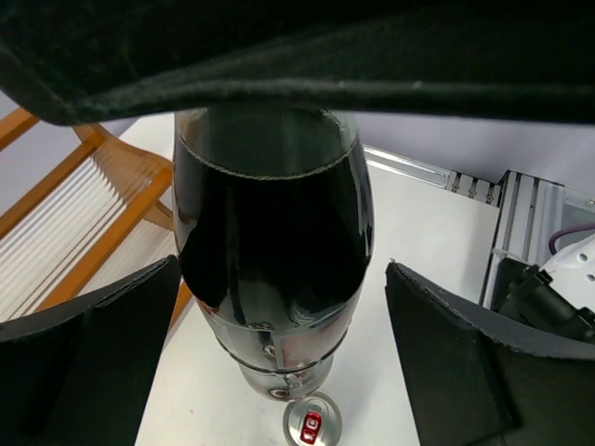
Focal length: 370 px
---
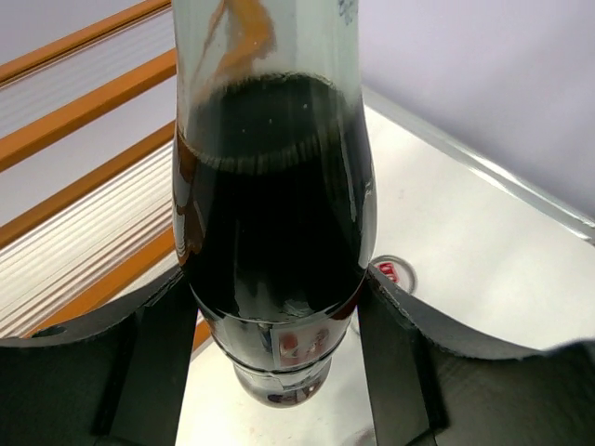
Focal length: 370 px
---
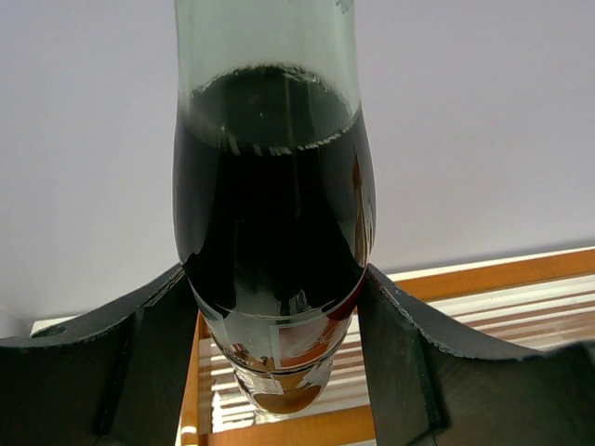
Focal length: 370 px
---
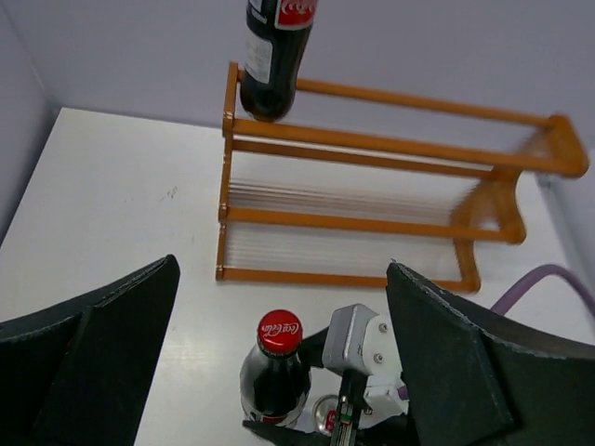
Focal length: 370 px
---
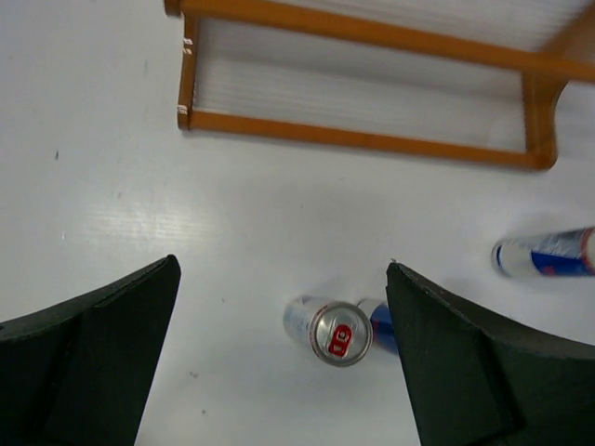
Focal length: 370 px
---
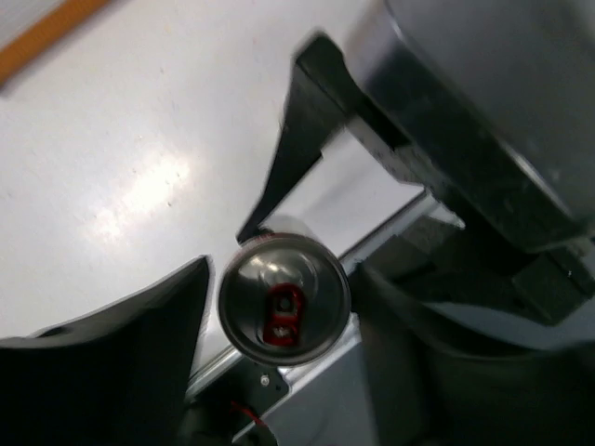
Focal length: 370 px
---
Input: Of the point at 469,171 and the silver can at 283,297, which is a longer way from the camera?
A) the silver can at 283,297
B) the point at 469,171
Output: A
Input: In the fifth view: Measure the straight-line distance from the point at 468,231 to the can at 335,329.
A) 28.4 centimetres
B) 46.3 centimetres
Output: A
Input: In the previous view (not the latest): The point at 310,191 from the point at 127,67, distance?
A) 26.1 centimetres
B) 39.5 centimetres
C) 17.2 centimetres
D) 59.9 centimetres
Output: A
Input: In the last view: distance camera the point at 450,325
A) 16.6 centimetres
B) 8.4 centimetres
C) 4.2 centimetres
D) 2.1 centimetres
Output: B
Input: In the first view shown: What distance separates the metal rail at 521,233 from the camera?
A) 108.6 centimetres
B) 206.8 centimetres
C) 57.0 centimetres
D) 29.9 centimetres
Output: C
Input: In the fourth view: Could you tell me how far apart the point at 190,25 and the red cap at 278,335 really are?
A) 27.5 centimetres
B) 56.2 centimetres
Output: B
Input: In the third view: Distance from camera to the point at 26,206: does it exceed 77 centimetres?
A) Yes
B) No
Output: B
